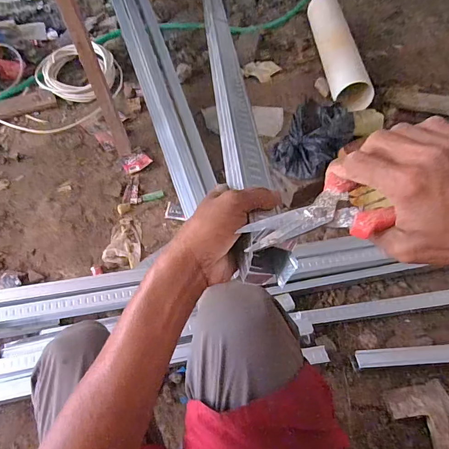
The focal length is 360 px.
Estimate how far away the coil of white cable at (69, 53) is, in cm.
139.7
